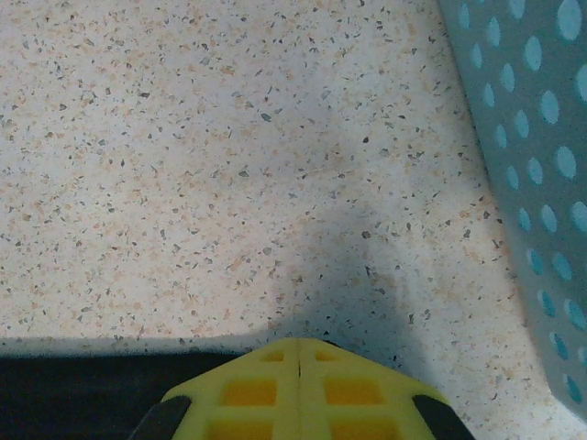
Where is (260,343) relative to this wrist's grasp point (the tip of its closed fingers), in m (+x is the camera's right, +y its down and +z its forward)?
(-0.016, 0.017, 0.061)

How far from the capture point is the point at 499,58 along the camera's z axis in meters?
0.109

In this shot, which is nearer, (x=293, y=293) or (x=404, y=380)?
(x=404, y=380)

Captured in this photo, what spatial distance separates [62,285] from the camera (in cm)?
16.4

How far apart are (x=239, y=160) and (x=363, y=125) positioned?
55mm

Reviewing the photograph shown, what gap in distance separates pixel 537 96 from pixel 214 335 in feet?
0.472

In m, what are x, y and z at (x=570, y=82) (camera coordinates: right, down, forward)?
(0.063, -0.032, 0.081)

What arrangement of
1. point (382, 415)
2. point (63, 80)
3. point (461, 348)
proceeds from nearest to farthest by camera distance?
1. point (382, 415)
2. point (461, 348)
3. point (63, 80)

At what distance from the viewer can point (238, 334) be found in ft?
0.509

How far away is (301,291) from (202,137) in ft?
0.262

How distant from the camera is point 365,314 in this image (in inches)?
5.89

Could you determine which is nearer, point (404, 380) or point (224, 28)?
point (404, 380)

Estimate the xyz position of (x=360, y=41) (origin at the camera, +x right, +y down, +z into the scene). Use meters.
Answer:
(0.028, -0.077, 0.152)

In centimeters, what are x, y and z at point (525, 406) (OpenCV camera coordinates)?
(9.2, 7.3, 14.2)

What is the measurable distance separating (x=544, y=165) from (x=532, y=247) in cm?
3.4

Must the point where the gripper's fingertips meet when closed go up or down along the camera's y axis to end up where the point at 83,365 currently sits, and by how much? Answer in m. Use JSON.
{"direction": "down", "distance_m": 0.030}

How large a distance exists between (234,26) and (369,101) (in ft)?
0.225

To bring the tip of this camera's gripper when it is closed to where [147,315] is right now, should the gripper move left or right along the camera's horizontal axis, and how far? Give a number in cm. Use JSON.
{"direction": "left", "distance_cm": 6.7}

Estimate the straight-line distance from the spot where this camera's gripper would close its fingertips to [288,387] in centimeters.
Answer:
2.6

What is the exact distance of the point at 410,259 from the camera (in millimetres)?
148

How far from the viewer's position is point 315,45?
154 millimetres

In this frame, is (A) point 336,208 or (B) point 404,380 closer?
(B) point 404,380

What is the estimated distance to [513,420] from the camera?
143 mm

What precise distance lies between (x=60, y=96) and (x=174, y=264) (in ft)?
0.314

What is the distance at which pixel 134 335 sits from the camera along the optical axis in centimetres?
16.0

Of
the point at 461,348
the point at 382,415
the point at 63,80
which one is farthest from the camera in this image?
the point at 63,80

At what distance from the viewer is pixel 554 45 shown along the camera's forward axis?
8.4 centimetres
